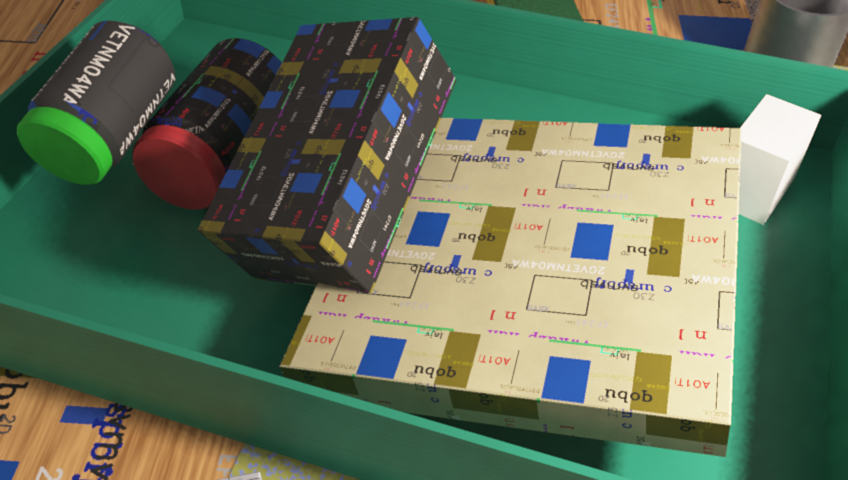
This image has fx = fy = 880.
(1) How far into the scene is the block at 771,154, counting from the camera?
[A] 38.1 cm
[B] 61.7 cm
[C] 99.8 cm
Solution: [B]
(2) Along the viewing direction, how far away is pixel 361,102?
[A] 53.7 cm
[B] 90.7 cm
[C] 31.8 cm
[D] 153.1 cm
Solution: [A]
(3) Measure the block at 771,154 to the box at 332,154, straight line.
[A] 49.4 cm
[B] 78.3 cm
[C] 31.1 cm
Solution: [C]
